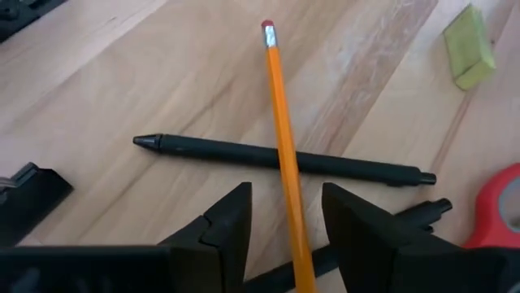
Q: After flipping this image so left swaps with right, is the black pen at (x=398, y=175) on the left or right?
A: left
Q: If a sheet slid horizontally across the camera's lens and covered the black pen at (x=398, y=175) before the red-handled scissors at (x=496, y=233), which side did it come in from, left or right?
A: left
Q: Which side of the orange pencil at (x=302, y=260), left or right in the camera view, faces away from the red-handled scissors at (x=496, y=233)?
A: left
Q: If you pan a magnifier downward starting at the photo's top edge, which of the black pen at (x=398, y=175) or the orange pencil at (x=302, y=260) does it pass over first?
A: the black pen
